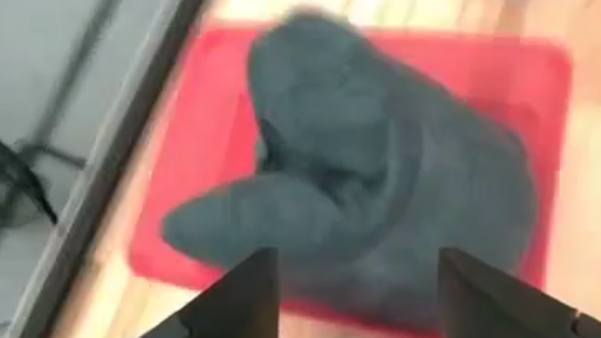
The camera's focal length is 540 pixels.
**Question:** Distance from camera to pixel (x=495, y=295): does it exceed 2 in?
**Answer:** Yes

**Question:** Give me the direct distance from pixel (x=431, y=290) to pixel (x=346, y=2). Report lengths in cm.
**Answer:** Just about 25.5 cm.

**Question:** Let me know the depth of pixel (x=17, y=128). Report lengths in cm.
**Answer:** Estimated at 175.4 cm.

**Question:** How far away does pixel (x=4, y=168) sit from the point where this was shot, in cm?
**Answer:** Roughly 129.7 cm from the viewpoint.

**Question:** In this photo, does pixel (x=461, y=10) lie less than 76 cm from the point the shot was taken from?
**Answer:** Yes

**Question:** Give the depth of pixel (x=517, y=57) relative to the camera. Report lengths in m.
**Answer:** I'd say 0.354 m.

